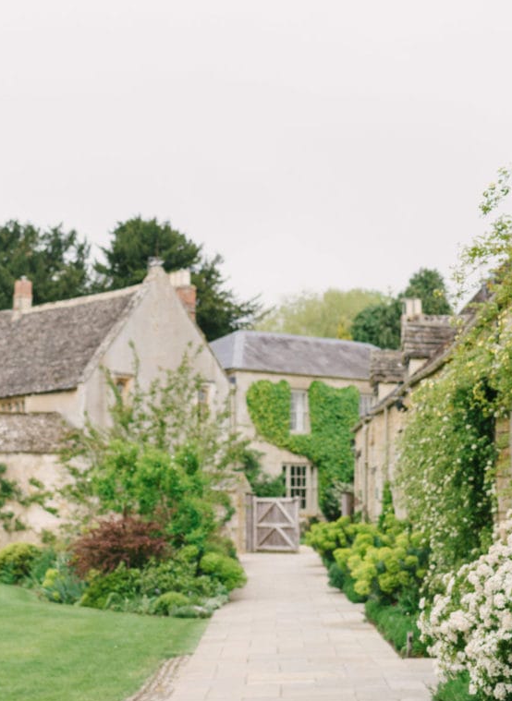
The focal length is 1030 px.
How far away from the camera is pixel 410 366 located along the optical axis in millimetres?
20170

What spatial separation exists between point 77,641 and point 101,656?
4.02 ft

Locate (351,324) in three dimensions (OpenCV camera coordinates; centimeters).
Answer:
(522, -141, 5628)

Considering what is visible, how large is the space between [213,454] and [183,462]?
12.8 ft

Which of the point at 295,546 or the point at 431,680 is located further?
the point at 295,546

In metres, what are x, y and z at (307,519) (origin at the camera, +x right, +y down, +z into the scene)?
(1.92, 6.32, 38.41)

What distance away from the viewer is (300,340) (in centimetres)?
4214

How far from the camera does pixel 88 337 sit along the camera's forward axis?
103 feet

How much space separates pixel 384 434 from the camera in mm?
23020

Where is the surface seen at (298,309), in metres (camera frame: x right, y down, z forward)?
(2.69, -2.54, 64.49)

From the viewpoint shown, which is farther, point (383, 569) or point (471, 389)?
point (383, 569)

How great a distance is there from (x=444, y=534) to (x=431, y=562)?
105 centimetres

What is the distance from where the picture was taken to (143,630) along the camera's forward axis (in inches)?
543

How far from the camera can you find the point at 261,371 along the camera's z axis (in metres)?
38.7

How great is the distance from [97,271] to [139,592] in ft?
117

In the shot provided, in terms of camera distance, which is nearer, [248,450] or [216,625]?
[216,625]

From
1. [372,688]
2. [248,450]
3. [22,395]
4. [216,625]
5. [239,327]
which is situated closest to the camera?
[372,688]

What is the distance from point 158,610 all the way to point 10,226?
39.4m

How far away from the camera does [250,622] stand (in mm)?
15064

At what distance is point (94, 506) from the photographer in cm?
2164

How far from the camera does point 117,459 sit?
60.8 ft

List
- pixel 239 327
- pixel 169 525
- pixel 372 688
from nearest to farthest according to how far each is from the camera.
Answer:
pixel 372 688, pixel 169 525, pixel 239 327

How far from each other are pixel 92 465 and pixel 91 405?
8.10 metres
